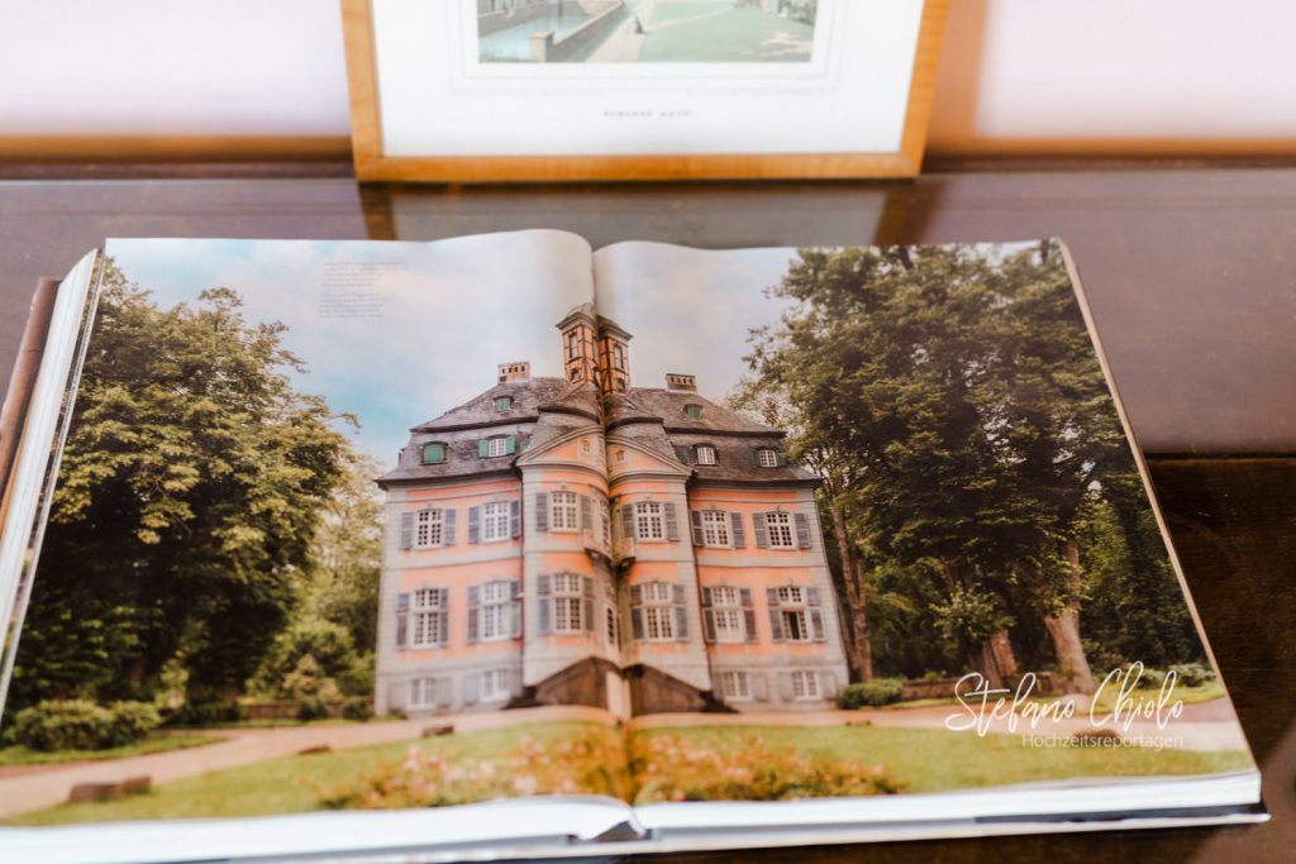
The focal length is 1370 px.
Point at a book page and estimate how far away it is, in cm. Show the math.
Pixel: (891, 531)
Edges: (600, 252), (1233, 801)
Apparent size = sqrt((1233 - 600)^2 + (801 - 252)^2) = 838 px
Physical size: about 39.0 cm
Distance from the camera = focal length * physical size / apparent size = 1370 * 39.0 / 838 = 63.8 cm
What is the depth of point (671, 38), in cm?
75.3
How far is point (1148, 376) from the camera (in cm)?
73.4
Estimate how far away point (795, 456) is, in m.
0.667
